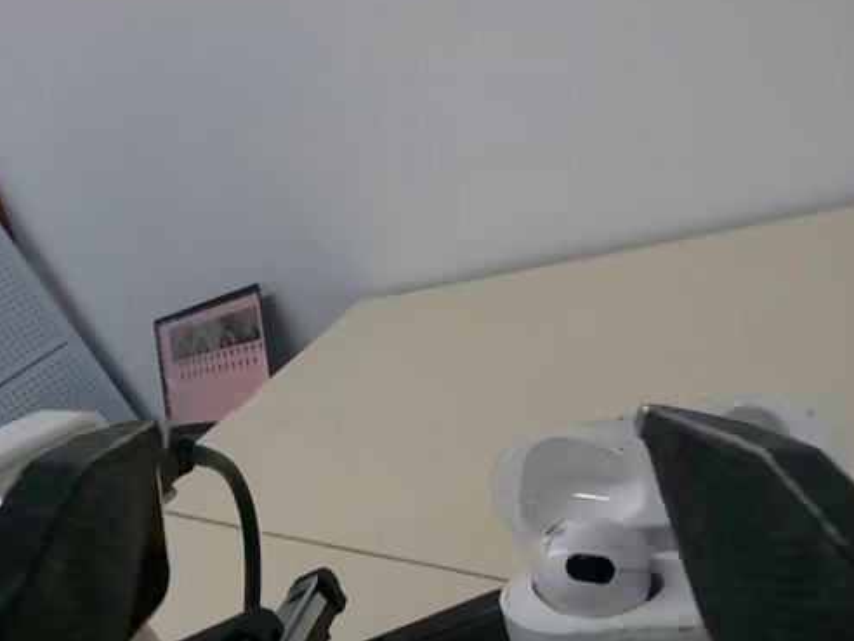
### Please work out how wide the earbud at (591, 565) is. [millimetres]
roughly 19mm

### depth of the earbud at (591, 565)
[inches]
roughly 4.3in

